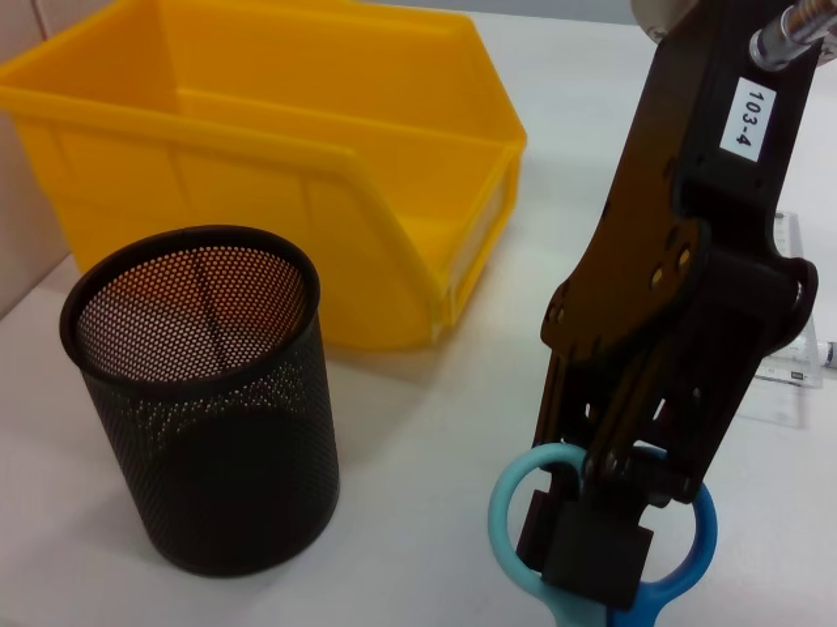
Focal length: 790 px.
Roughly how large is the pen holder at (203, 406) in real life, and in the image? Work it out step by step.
Real span ≈ 13.0 cm
Opposite edges: (157, 237), (299, 553)
Apparent span = √((299 - 157)² + (553 - 237)²) = 346 px
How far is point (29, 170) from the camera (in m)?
0.42
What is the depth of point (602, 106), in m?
0.58
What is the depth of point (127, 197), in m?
0.37
